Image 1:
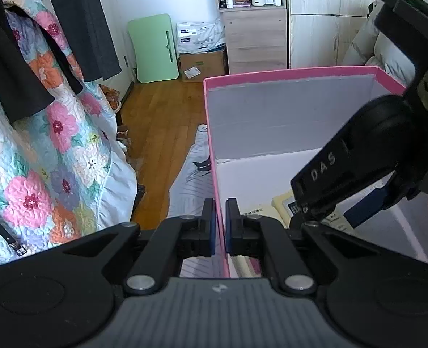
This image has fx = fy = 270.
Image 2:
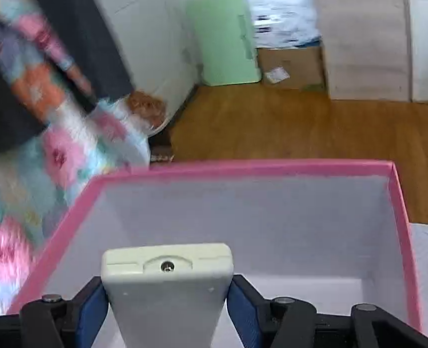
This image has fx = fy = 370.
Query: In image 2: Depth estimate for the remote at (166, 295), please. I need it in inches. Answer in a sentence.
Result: Relative to the camera, the remote at (166, 295) sits at a depth of 4.8 inches.
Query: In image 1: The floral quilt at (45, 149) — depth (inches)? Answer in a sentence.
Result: Along the camera's viewing axis, the floral quilt at (45, 149) is 28.5 inches out.
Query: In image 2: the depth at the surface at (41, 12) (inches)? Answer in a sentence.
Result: The estimated depth of the surface at (41, 12) from the camera is 29.5 inches.
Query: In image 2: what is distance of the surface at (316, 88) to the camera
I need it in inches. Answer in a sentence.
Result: The z-distance from the camera to the surface at (316, 88) is 78.8 inches.
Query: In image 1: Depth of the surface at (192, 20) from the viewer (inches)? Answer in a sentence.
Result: The camera sees the surface at (192, 20) at a depth of 74.6 inches.
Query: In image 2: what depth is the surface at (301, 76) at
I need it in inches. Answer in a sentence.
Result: Along the camera's viewing axis, the surface at (301, 76) is 78.9 inches out.
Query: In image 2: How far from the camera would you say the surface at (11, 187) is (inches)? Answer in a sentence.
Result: From the lens, the surface at (11, 187) is about 30.7 inches away.
